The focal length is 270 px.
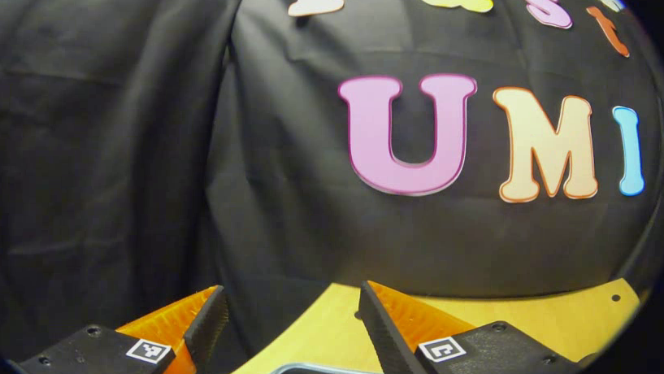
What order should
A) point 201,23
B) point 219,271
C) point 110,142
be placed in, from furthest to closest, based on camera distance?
point 219,271 > point 201,23 > point 110,142

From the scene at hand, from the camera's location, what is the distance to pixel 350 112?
60.7 cm

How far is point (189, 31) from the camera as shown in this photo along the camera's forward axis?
1.681ft

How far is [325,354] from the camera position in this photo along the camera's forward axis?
42.3 centimetres

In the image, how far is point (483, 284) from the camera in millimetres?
565

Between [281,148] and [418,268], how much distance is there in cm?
51.3

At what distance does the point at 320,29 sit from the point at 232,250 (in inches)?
31.31

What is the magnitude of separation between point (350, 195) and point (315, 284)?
0.326m

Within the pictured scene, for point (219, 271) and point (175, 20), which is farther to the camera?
point (219, 271)

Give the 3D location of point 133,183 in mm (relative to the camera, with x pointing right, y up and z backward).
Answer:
(-429, 4, -447)

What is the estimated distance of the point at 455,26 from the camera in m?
0.498

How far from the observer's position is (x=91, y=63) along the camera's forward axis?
29.5 cm

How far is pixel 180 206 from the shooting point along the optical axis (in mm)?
598

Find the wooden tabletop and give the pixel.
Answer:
[531, 319]

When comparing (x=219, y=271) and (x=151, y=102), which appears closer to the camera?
(x=151, y=102)

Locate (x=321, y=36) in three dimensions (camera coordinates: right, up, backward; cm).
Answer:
(-1.4, 46.9, -60.6)

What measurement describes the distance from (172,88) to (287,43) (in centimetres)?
35.5

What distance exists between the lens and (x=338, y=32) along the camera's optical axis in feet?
1.937
